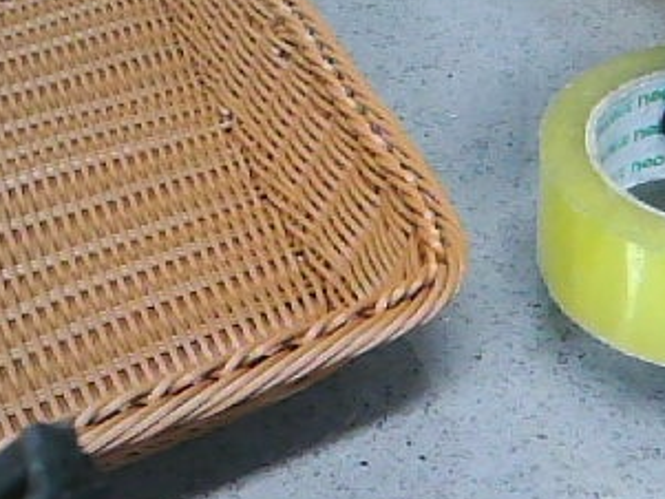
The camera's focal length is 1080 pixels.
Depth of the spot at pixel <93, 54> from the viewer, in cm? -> around 50.6 cm
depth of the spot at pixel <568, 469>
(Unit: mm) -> around 353 mm
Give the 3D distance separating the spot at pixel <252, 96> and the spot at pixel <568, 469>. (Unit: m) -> around 0.198 m
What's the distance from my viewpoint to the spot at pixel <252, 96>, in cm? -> around 44.6 cm
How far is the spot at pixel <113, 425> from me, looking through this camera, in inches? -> around 11.8 in
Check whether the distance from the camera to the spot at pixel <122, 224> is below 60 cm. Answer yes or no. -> yes
